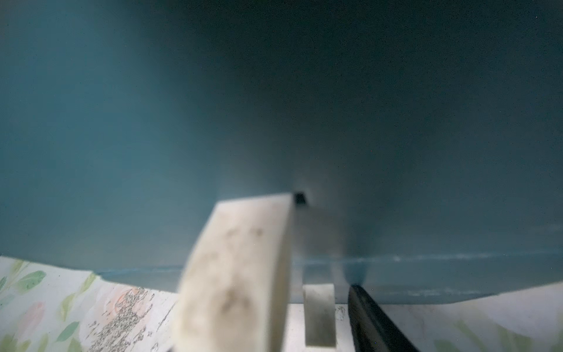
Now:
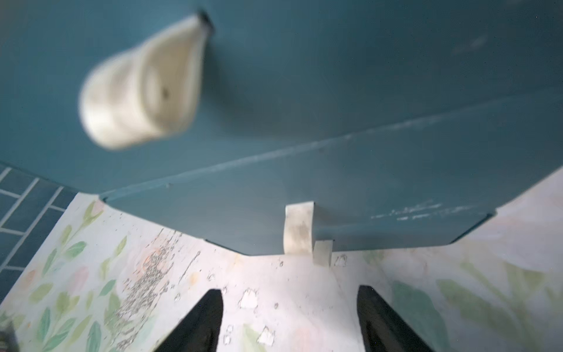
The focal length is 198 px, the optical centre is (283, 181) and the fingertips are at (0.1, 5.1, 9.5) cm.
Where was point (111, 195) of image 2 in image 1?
[109, 272]
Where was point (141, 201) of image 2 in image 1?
[143, 278]
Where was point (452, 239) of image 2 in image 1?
[450, 301]
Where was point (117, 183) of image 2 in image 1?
[118, 264]
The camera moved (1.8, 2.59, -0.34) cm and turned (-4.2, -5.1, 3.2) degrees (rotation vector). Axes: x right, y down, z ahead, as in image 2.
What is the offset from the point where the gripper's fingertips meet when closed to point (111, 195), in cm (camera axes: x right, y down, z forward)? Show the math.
In image 1: (109, 272)
Lens distortion: small
With the camera's turn undone = (109, 272) rotated by (4.2, 5.1, -3.2) degrees = (147, 258)
Shift in y = 258 - 195 = 63 px
Pixels from centre = 258 - 181 = 77 px
Depth = (focal length * move down - pixels from centre * move ahead) / shift = (198 * 2.59 - 77 * (-0.34)) / 63 = (512.82 - (-26.18)) / 63 = 539 / 63 = 8.6 cm
Right of the camera = (x - centre x) * depth / focal length = (111 - 283) * 8.6 / 198 = -7.5 cm
Down from the camera = (y - centre y) * depth / focal length = (195 - 181) * 8.6 / 198 = 0.6 cm
Offset = (right, down, depth) - fingertips = (-7.5, 0.6, 8.6) - (0.1, 5.1, 9.5) = (-7.6, -4.5, -0.9) cm
Between the fingers? no
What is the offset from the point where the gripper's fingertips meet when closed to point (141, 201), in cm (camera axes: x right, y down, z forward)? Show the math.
In image 1: (143, 278)
Lens distortion: small
With the camera's turn undone = (143, 278) rotated by (4.2, 5.1, -3.2) degrees = (176, 262)
Shift in y = 262 - 201 = 61 px
Pixels from centre = 262 - 181 = 81 px
Depth = (focal length * move down - pixels from centre * move ahead) / shift = (198 * 2.59 - 81 * (-0.34)) / 61 = (512.82 - (-27.54)) / 61 = 540.36 / 61 = 8.9 cm
Right of the camera = (x - centre x) * depth / focal length = (141 - 283) * 8.9 / 198 = -6.4 cm
Down from the camera = (y - centre y) * depth / focal length = (201 - 181) * 8.9 / 198 = 0.9 cm
Offset = (right, down, depth) - fingertips = (-6.4, 0.9, 8.9) - (0.1, 5.1, 9.5) = (-6.5, -4.2, -0.6) cm
Between the fingers? no
